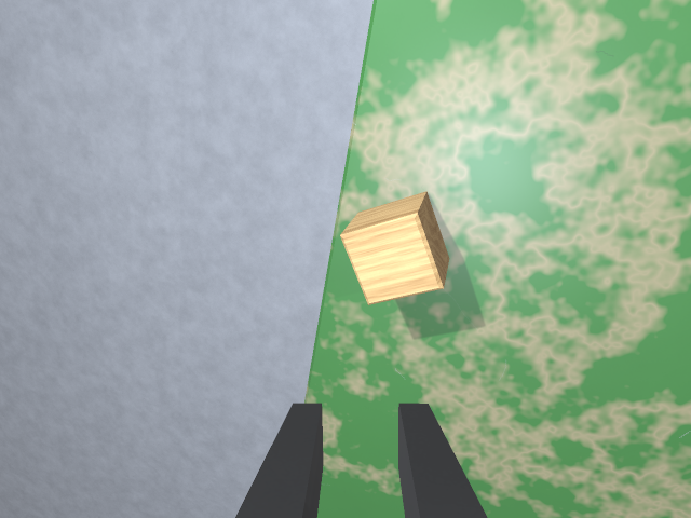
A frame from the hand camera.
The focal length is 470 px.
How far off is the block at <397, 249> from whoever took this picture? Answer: approx. 19.5 cm
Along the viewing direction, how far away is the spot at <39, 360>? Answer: approx. 183.7 cm
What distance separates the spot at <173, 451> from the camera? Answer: approx. 183.4 cm
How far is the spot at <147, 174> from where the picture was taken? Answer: approx. 134.8 cm
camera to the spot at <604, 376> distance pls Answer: approx. 23.1 cm
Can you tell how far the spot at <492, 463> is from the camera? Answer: approx. 27.1 cm
